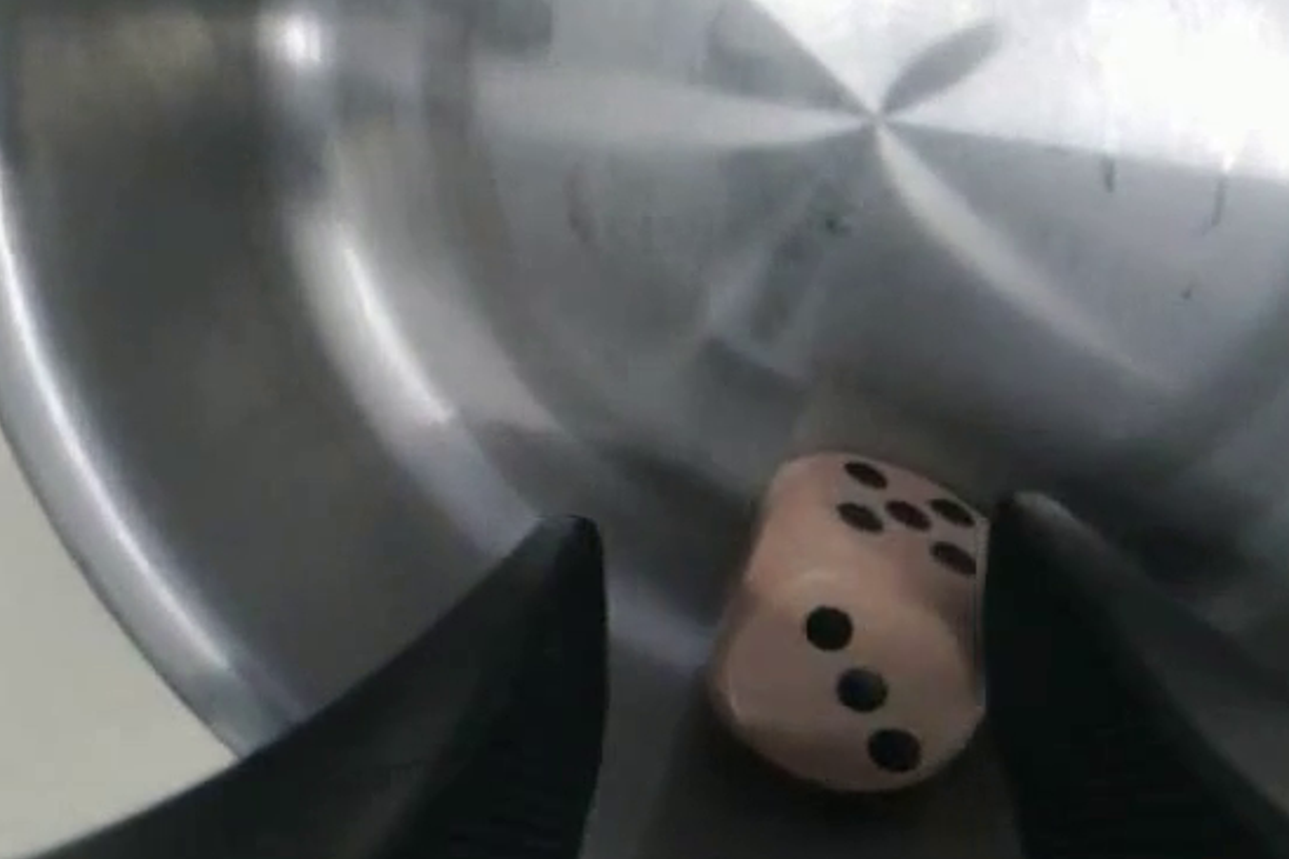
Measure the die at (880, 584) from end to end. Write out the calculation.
Physical span ≈ 3.8 cm
Opposite edges: (815, 781), (917, 475)
Span in the image = √((917 - 815)² + (781 - 475)²) = 323 px
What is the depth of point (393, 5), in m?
0.148
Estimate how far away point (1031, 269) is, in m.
0.145
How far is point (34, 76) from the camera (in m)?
0.117
